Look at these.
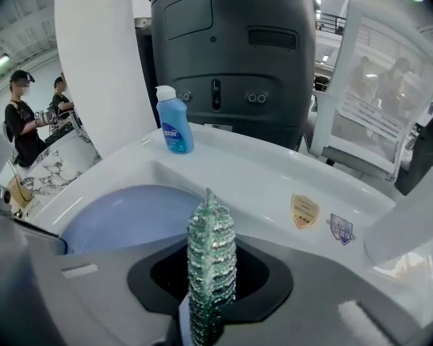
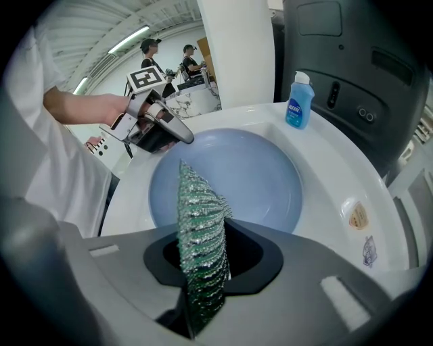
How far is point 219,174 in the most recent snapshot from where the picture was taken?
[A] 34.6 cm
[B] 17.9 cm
[B]
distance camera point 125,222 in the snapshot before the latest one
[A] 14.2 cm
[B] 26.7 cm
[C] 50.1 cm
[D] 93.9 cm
[A]
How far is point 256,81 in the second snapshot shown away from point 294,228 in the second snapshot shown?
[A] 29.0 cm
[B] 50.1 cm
[B]
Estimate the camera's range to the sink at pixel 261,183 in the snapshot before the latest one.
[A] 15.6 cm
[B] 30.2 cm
[A]
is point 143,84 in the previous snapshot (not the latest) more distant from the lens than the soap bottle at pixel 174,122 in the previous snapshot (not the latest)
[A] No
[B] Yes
[B]
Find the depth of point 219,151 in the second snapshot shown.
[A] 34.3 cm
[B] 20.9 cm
[B]
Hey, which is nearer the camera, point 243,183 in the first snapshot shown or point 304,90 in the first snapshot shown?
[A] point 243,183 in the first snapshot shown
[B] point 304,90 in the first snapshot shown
[A]
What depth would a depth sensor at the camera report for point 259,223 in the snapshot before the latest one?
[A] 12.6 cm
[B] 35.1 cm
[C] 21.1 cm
[A]
